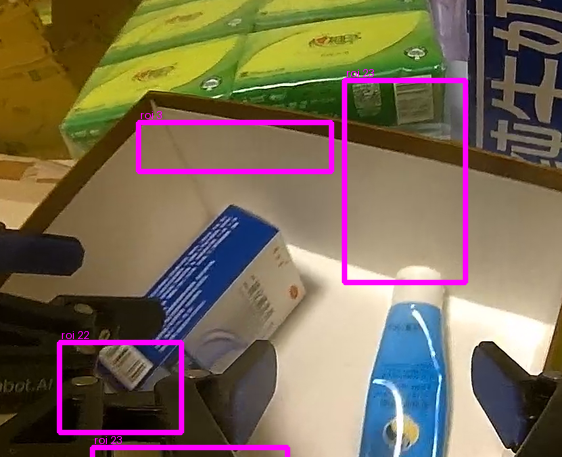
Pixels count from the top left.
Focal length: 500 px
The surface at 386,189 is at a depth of 244 millimeters.
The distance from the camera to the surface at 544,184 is 186 millimeters.
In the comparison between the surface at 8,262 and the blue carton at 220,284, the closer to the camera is the surface at 8,262.
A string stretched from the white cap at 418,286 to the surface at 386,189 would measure 60 millimeters.
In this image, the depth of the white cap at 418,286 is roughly 267 millimeters.
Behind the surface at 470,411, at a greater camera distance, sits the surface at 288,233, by 89 millimeters.
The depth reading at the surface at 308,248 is 334 millimeters.
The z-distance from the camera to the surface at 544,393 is 88 millimeters.
